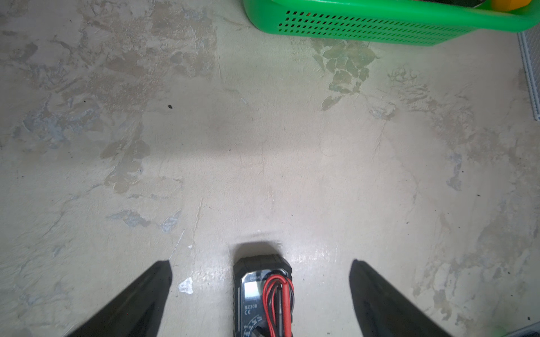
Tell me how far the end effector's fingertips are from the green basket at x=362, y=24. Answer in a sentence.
The fingertips are 25 cm from the green basket.
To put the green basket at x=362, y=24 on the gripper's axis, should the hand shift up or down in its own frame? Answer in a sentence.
The gripper should go up.
